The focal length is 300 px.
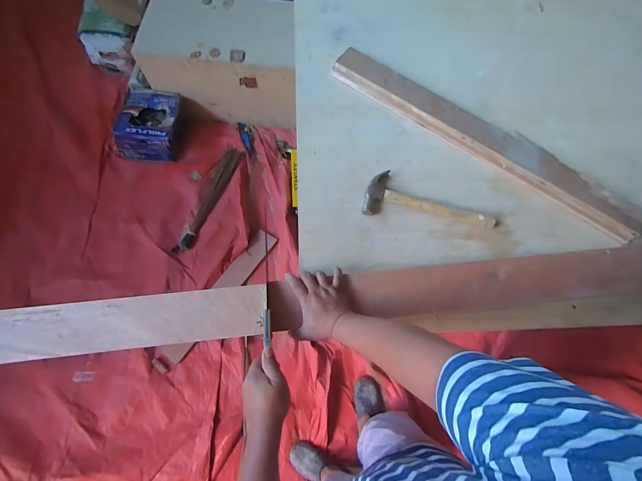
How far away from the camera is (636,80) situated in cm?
88.8

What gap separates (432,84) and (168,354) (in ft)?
4.694

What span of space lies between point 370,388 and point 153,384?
915 mm

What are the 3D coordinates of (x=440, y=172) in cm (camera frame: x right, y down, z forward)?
(31.0, -17.7, 77.4)

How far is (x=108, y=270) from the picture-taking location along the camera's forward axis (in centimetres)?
140.3

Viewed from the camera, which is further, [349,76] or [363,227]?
[349,76]

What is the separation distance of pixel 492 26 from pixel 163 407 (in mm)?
1839

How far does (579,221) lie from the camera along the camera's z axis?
74.1cm

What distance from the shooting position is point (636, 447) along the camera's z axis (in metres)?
0.172

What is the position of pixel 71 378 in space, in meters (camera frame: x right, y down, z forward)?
(-1.029, 0.570, 1.236)

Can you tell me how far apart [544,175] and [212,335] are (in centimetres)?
86.2

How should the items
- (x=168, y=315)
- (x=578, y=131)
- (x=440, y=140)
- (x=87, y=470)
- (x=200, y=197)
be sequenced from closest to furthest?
(x=168, y=315) → (x=440, y=140) → (x=578, y=131) → (x=87, y=470) → (x=200, y=197)

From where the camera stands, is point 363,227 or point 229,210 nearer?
point 363,227

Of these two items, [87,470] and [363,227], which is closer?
[363,227]

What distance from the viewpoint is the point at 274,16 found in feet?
4.975

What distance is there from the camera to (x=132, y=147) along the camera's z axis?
149.7 cm

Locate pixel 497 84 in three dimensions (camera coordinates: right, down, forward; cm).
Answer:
(53.6, -47.4, 90.9)

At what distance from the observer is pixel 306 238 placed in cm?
68.8

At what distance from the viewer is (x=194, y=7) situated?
4.709 ft

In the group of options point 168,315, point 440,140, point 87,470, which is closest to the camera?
point 168,315

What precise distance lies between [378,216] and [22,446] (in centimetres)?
160.2

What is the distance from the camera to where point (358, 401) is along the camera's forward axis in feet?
4.097

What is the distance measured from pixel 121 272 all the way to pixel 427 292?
138.0 centimetres
